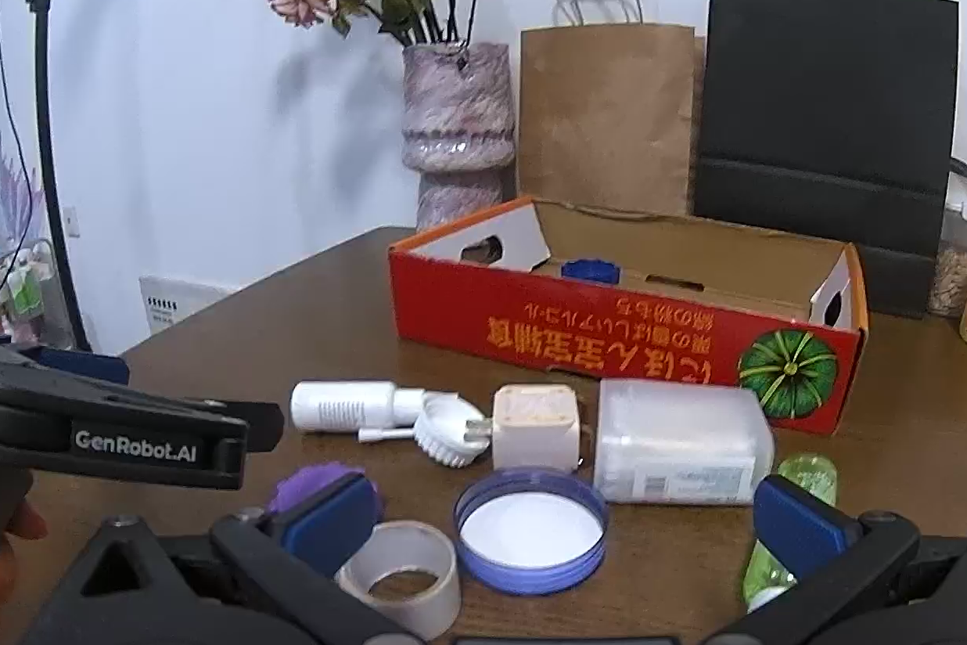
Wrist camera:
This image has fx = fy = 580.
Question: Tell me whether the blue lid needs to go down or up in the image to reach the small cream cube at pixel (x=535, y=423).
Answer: up

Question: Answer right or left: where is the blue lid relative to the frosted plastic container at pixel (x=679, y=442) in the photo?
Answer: left

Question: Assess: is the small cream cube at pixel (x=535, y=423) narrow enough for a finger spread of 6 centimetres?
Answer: yes

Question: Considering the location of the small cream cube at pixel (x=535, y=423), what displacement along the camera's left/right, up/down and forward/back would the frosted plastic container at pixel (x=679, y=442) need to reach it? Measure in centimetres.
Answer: 6.7 centimetres to the left / 0.6 centimetres up / 2.3 centimetres forward

